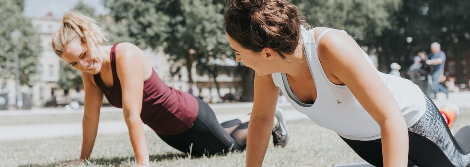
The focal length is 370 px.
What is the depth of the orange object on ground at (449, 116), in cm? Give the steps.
Edges: (444, 104), (455, 122)
Actual span ≈ 17.0 cm
Apparent span = √((455 − 444)² + (122 − 104)²) = 21 px
Depth = focal length × actual span ÷ apparent span = 370 × 17.0 ÷ 21 = 299.5 cm
